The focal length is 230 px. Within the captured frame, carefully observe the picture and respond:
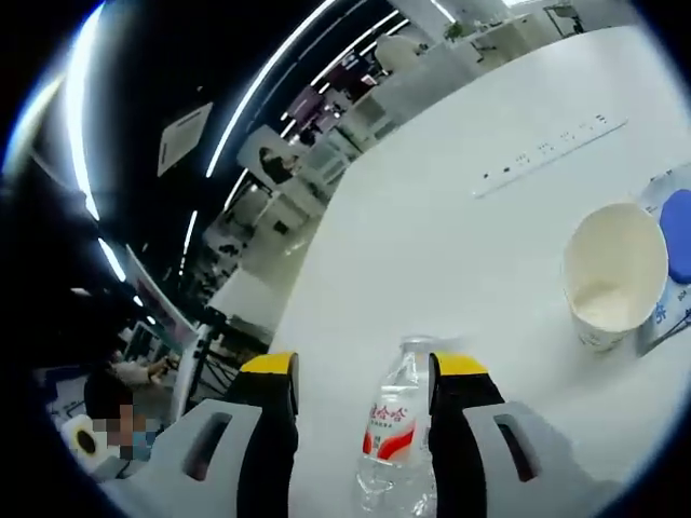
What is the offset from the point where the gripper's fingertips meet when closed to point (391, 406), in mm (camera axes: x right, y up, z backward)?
(11, -51, -2)

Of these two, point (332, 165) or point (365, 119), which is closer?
point (365, 119)

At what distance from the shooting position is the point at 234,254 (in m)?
4.585

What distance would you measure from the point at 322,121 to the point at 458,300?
3427 mm

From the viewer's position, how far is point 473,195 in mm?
277

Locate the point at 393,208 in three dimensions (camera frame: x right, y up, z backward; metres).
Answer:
(0.066, 0.081, -0.421)

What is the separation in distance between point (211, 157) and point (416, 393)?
5029mm

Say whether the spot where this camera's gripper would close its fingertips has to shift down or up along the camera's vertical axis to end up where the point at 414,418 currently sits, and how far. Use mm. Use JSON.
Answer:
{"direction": "down", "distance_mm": 52}

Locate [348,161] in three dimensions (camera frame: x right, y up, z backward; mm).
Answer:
(-126, 1144, -2733)

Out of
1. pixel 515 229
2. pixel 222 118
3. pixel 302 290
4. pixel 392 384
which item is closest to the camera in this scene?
pixel 392 384

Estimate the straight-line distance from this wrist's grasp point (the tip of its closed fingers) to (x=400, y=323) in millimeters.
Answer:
129

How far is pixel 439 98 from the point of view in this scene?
2.541ft

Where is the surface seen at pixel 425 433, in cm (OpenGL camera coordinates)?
(4.3, -11.7, -10.7)

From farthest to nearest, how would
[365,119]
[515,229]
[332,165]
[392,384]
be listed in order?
[332,165] → [365,119] → [515,229] → [392,384]

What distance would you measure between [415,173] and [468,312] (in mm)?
336

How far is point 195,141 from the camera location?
2.489 metres

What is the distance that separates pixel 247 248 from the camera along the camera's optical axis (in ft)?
15.190

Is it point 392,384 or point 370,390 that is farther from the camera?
point 370,390

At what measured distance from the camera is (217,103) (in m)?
2.519

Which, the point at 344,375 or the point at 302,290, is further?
the point at 302,290

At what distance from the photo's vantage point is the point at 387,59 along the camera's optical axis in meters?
1.730

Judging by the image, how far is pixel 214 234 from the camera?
429.0cm

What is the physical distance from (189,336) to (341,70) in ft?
10.751

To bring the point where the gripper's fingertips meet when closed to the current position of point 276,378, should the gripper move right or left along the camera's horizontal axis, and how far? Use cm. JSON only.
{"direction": "left", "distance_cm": 4.3}

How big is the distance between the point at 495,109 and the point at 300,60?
5159 millimetres

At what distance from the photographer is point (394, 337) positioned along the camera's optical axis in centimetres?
24.0

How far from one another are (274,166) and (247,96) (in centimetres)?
160.1
